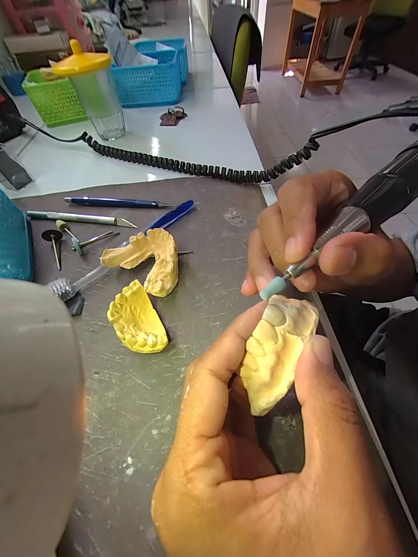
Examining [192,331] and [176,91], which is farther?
[176,91]

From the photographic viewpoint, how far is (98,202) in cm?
27.0

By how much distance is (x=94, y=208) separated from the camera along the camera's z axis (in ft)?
0.894

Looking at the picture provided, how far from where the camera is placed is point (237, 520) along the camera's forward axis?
66 mm

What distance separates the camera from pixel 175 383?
15.1 cm

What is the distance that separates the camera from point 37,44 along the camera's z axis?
61.0cm

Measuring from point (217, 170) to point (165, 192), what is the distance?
7.4 centimetres

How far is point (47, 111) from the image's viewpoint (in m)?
0.416

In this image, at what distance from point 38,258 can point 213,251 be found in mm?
183

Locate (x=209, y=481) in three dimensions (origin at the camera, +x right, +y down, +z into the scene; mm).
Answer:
(0, 66, 71)

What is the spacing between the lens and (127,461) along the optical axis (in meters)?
0.128

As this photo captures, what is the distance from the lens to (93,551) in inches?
4.28

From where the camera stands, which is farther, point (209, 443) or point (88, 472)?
point (88, 472)

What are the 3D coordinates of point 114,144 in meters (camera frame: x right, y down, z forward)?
(-0.165, -0.234, 0.383)

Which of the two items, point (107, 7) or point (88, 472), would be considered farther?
point (107, 7)

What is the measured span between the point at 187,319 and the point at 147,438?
81 millimetres

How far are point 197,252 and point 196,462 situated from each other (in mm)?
170

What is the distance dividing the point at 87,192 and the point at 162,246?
0.550ft

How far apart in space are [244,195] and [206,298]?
0.152 metres

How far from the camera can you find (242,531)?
2.53 inches

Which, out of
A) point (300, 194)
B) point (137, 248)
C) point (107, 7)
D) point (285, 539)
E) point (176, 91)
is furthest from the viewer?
point (107, 7)

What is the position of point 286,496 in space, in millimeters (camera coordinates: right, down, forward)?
(25, 69, 70)

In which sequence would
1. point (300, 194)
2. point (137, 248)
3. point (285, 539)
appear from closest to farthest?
point (285, 539) < point (300, 194) < point (137, 248)
